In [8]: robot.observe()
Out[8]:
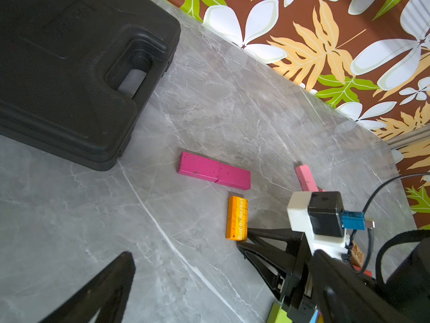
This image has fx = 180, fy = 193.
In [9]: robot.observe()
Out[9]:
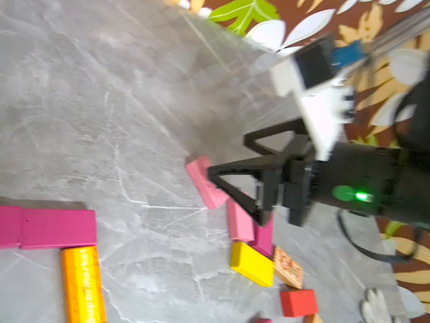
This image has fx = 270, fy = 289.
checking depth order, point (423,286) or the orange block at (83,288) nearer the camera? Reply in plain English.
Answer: The closer one is the orange block at (83,288).
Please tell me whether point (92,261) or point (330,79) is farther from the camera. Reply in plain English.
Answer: Point (330,79), I'd say.
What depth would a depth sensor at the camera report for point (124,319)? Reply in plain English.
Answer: Looks like 21.6 cm.
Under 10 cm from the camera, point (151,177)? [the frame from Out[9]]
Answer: no
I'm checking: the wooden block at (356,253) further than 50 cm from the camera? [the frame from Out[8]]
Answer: no
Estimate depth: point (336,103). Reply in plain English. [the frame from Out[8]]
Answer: Roughly 59.4 cm.
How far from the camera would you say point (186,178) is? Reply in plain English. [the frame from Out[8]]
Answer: I'd say 26.7 cm.
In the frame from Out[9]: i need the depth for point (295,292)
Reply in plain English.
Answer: Maybe 38.2 cm.
